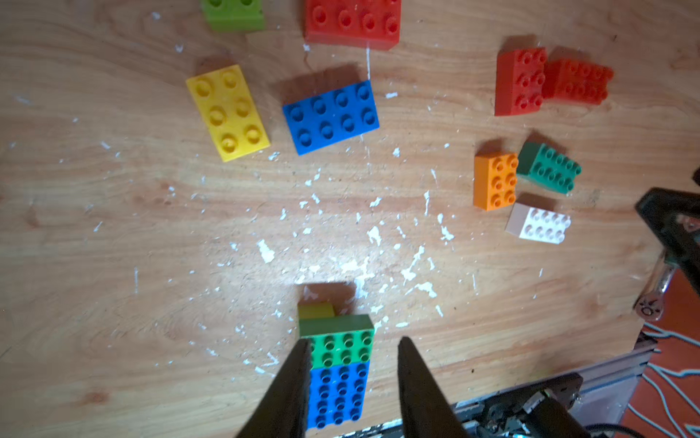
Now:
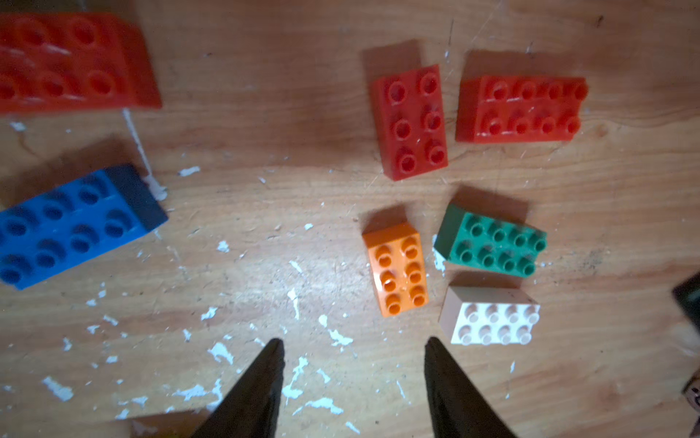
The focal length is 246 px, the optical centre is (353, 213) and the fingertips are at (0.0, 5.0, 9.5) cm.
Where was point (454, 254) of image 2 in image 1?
[533, 170]
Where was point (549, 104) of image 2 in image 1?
[594, 81]
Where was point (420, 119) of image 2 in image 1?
[534, 77]
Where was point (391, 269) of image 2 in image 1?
[500, 174]
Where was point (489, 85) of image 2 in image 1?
[567, 63]
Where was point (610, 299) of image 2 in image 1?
[601, 227]
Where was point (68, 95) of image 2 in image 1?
[375, 30]
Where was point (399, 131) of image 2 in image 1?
[523, 82]
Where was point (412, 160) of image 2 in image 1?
[526, 102]
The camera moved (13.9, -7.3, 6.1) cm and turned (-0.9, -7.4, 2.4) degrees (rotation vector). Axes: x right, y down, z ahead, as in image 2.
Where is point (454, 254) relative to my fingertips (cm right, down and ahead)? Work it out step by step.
Same point in image 1: (533, 170)
Lens distortion: small
Without the rotation = (533, 170) rotated by (0.9, 7.4, -2.4) degrees = (586, 152)
Disparity in x = 586 - 454 = 132 px
Pixels from centre = 586 - 353 = 233 px
Depth = (focal length * move right - pixels from centre * move ahead) / disparity = (246 * 13.9 - 233 * 6.1) / 132 = (3419.4 - 1421.3) / 132 = 1998.1 / 132 = 15.1 cm
Right of the camera = (x - centre x) * depth / focal length = (454 - 353) * 15.1 / 246 = 6.2 cm
Down from the camera = (y - centre y) * depth / focal length = (254 - 213) * 15.1 / 246 = 2.5 cm
Offset = (right, down, depth) - fingertips = (6.2, 2.5, 15.1) - (0.0, 5.0, 9.5) = (6.2, -2.5, 5.6) cm
If I closed now, would that point be between the fingertips? no
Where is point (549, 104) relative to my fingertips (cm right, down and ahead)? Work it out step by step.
Same point in image 1: (594, 81)
Lens distortion: small
Without the rotation = (594, 81) rotated by (0.9, 7.4, -2.4) degrees = (661, 43)
Disparity in x = 661 - 549 = 112 px
Pixels from centre = 661 - 353 = 308 px
Depth = (focal length * move right - pixels from centre * move ahead) / disparity = (246 * 13.9 - 308 * 6.1) / 112 = (3419.4 - 1878.8) / 112 = 1540.6 / 112 = 13.8 cm
Right of the camera: about 11.1 cm
Down from the camera: about -5.7 cm
Offset = (right, down, depth) - fingertips = (11.1, -5.7, 13.8) - (0.0, 5.0, 9.5) = (11.1, -10.7, 4.3) cm
If I closed now, would that point be between the fingertips? no
